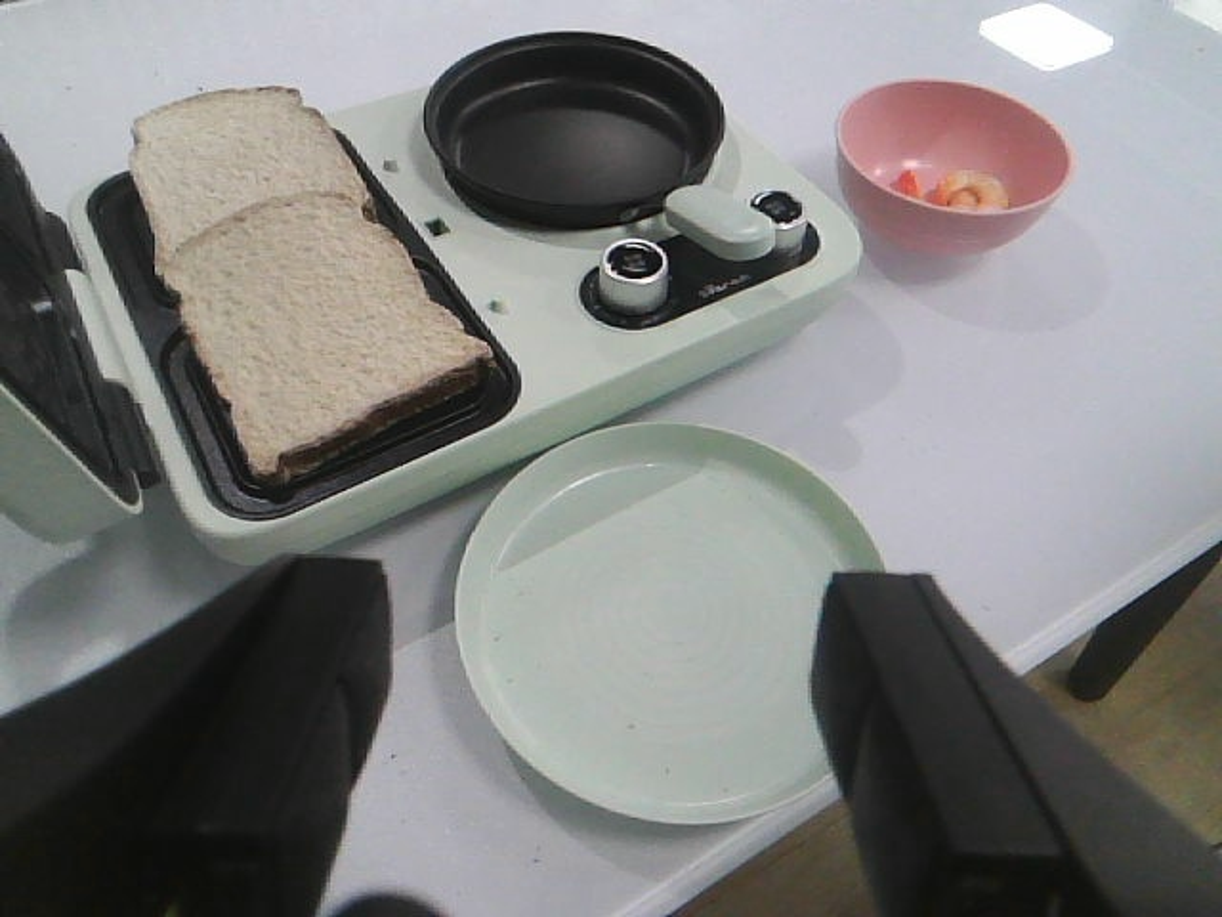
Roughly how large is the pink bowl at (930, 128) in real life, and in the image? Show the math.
Physical span ~ 13.1 cm
Edges: (839, 167), (1070, 167)
Apparent span = 1070 - 839 = 231 px
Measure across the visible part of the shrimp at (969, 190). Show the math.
Physical span ~ 4.3 cm
Edges: (934, 190), (1005, 190)
Apparent span = 1005 - 934 = 71 px
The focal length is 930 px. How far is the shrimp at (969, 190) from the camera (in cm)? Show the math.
Distance from the camera = focal length * physical span / apparent span = 930 * 4.3 / 71 = 56.3 cm
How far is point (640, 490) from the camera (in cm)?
44.3
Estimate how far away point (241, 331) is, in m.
0.408
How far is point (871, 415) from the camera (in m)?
0.487
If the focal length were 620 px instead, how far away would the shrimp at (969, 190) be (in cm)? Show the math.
Distance from the camera = focal length * physical span / apparent span = 620 * 4.3 / 71 = 37.5 cm
